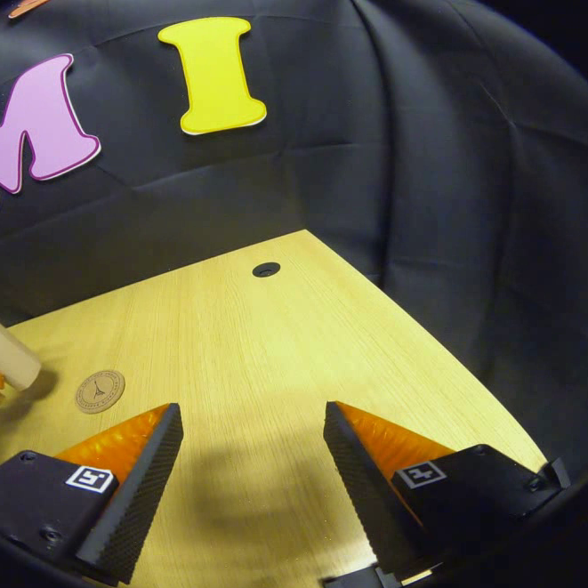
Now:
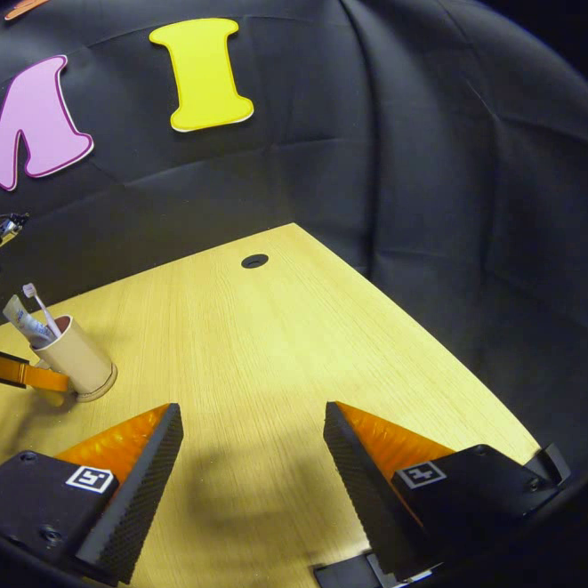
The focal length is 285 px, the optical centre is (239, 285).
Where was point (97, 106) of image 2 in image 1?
[104, 107]
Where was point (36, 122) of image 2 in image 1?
[41, 123]
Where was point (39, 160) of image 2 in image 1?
[44, 162]
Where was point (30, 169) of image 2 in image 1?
[35, 172]
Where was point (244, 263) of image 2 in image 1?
[255, 272]
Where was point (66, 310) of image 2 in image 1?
[69, 314]
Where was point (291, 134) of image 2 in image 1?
[304, 139]
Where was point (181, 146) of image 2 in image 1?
[192, 149]
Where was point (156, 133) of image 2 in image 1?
[165, 136]
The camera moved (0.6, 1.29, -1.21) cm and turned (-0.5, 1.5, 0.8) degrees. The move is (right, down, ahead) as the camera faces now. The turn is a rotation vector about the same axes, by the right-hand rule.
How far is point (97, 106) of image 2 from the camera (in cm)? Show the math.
Match in image 1: (104, 107)
Lens distortion: too large to triangulate
Depth by eye ≈ 38.8 cm
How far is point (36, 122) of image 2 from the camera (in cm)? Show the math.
Match in image 1: (41, 123)
Lens distortion: too large to triangulate
Depth by eye ≈ 35.7 cm
